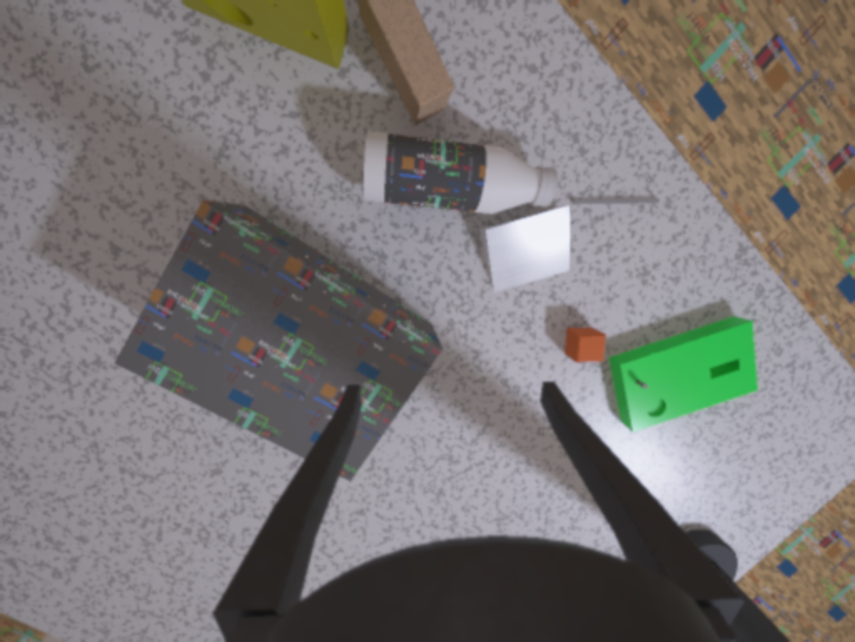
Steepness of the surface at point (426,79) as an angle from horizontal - 0 degrees
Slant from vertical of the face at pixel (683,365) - 90 degrees
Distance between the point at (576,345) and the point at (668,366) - 10.1 cm
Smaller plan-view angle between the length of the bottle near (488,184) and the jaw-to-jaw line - 6 degrees
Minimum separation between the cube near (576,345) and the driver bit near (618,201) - 11.5 cm
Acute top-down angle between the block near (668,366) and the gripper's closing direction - 16 degrees
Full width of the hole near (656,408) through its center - 2.1 cm
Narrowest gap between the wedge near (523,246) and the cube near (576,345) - 5.4 cm
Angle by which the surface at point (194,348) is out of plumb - 90 degrees
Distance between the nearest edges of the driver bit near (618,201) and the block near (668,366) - 13.3 cm
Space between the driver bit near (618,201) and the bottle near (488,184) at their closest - 3.3 cm
